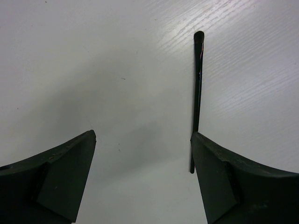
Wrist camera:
Operator: From the jaws, how far left or right is the stick at 198,79? No need to be exact. Write numbers in words.
Robot: right by six centimetres
Operator: how far till the fingertips are even with the stick at 198,79
No need to be exact. Write numbers in words.
Robot: eight centimetres
